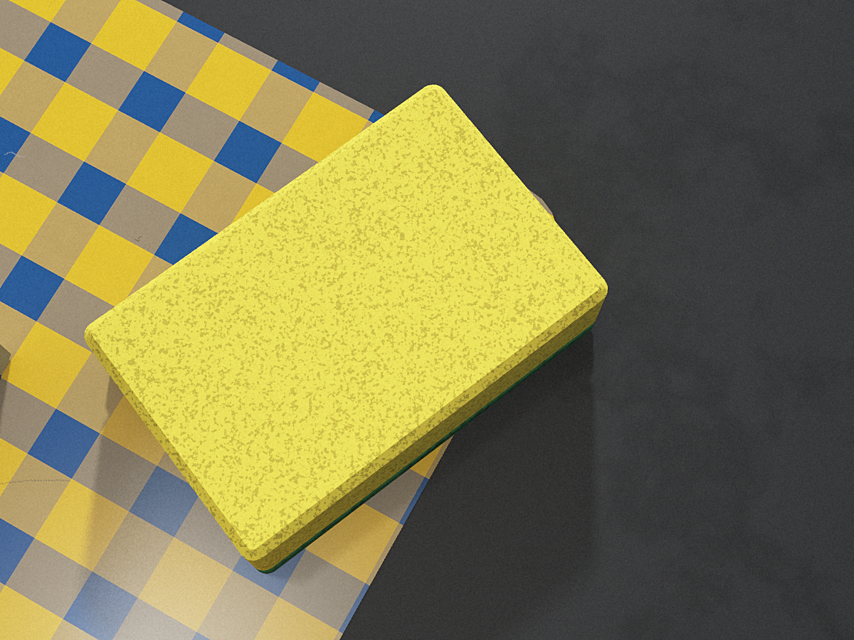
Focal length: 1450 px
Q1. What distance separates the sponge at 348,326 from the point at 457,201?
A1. 3.7 cm

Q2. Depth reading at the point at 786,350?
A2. 34.1 cm

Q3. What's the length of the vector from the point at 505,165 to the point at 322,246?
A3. 4.5 cm

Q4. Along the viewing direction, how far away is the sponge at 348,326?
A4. 31.0 cm

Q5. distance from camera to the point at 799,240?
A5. 34.8 cm

